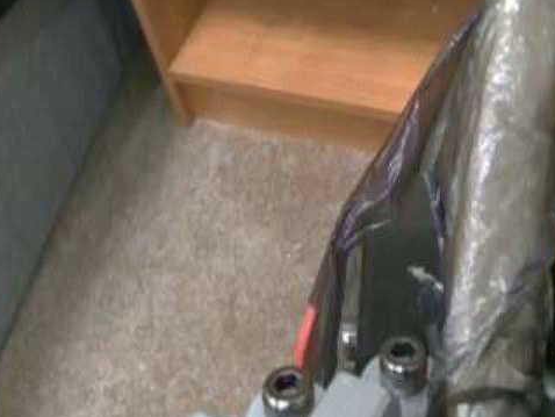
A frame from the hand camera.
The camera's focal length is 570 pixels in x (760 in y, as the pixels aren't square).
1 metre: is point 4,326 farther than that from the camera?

Nope

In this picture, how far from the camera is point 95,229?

Roughly 66.4 centimetres

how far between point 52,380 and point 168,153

Roughly 22.0 centimetres

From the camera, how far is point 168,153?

Roughly 69.2 centimetres

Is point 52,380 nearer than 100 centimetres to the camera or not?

Yep

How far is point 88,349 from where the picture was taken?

Roughly 59.2 centimetres

